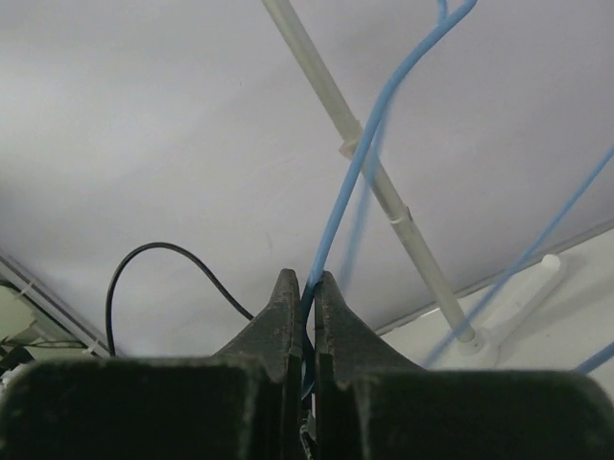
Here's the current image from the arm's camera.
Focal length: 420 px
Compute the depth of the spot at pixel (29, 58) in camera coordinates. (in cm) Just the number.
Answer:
57.1
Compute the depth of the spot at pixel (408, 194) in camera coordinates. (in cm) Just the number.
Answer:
65.5
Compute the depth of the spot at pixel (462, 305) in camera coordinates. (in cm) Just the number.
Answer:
64.5
